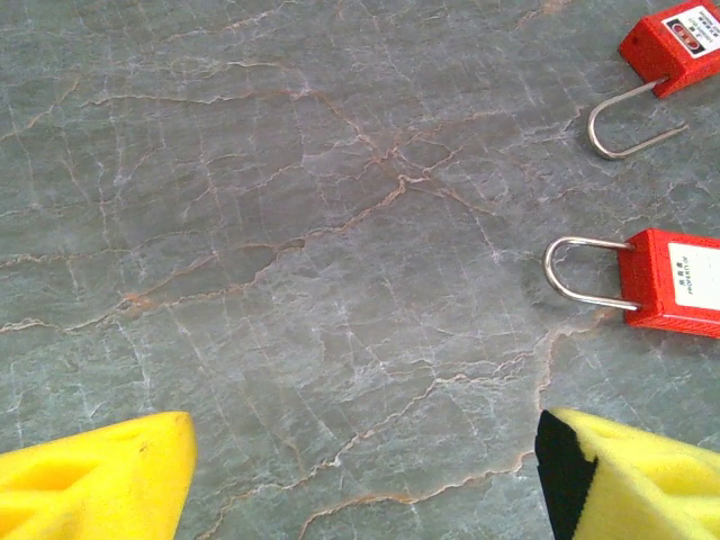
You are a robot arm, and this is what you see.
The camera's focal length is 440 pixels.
Which one, the red padlock at column 671, row 47 or the thin shackle at column 613, row 303, is closer to the gripper's fingertips? thin shackle
To open up space between the gripper and the lined-label padlock at column 668, row 269, which way should the gripper move sideways? left
Moving forward 0.053 metres, would the gripper's fingertips stop short of the lined-label padlock at column 668, row 269? Yes.
To bring the lined-label padlock at column 668, row 269 over to the red padlock at column 671, row 47, does the robot need to move it down or up in the image? up
